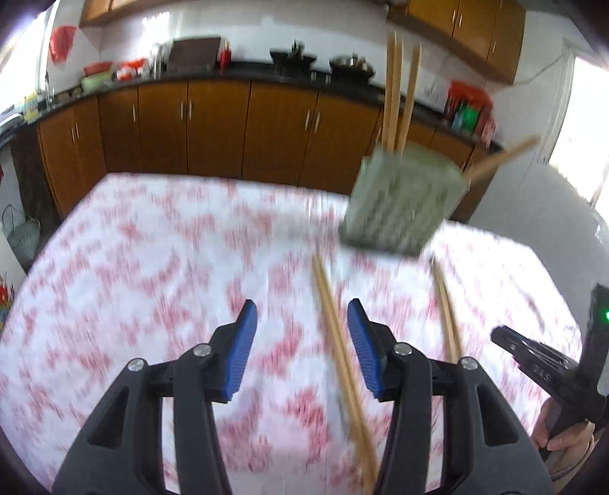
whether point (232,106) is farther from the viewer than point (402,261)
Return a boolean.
true
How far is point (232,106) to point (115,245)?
roughly 1.120 metres
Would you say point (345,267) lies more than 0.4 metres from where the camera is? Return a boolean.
false
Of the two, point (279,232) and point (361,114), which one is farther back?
point (361,114)
